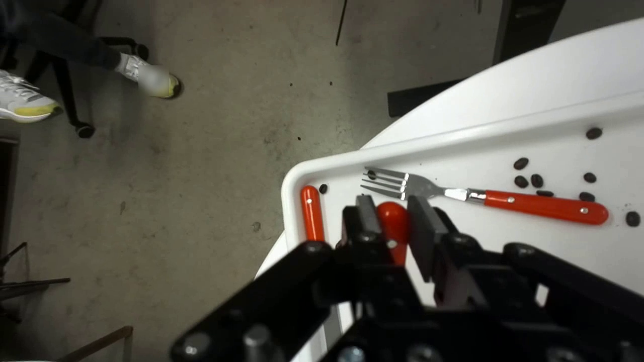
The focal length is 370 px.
Find the distance between the fork located at <545, 205> and the surface at <197, 343>.

1.0 ft

For this image, determine the depth of the fork located at <545, 205>.

1.0 ft

How far is the surface at <197, 343> from where the picture was taken?

0.3 ft

How far into the scene is the surface at <374, 33>, counting from the camera?

3.8 ft

Given 2 ft, is the surface at <118, 207> nearer the camera than that? True or false?

false

depth of the surface at <213, 56>

4.6 ft

What's the camera-distance offset of the surface at <148, 266> beyond the surface at <408, 121>?

3.3 ft

